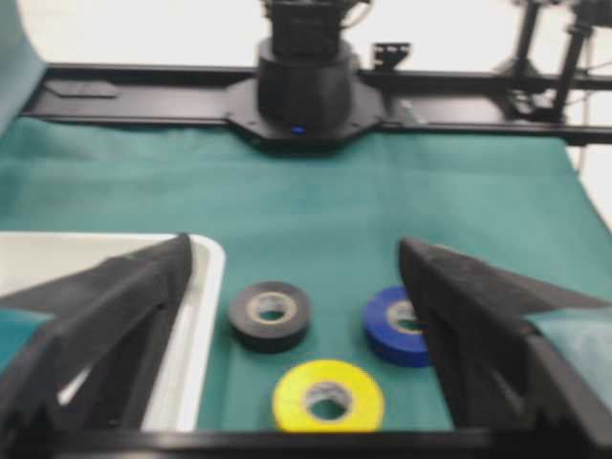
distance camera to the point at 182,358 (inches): 19.1
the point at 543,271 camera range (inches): 22.9
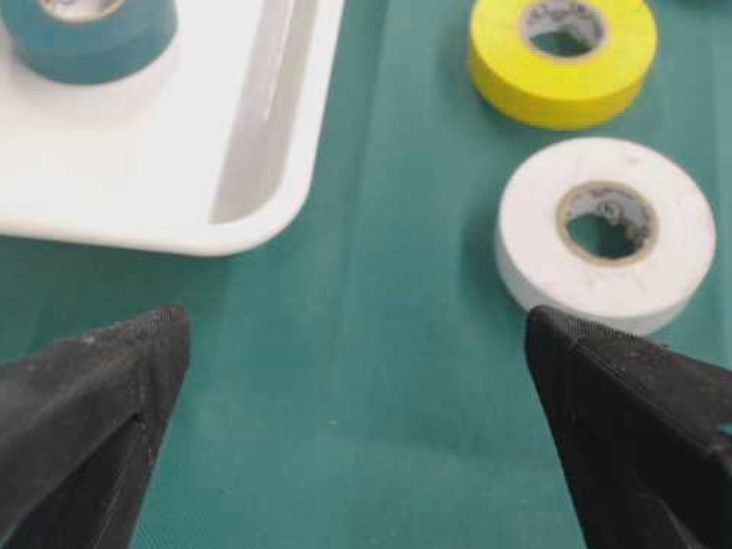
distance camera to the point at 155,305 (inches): 13.7
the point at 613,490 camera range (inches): 5.3
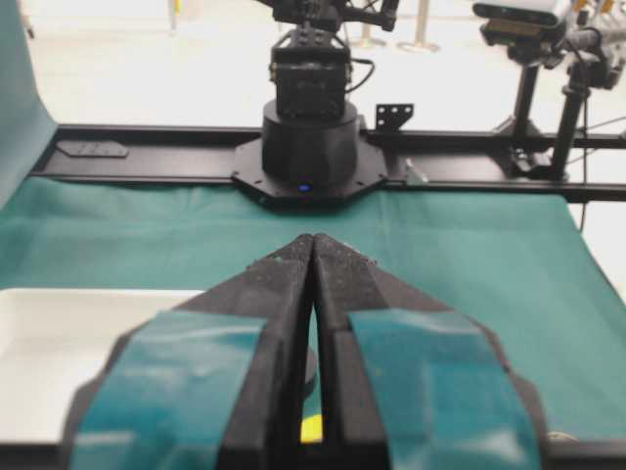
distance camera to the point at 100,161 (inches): 35.5
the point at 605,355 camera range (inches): 3.6
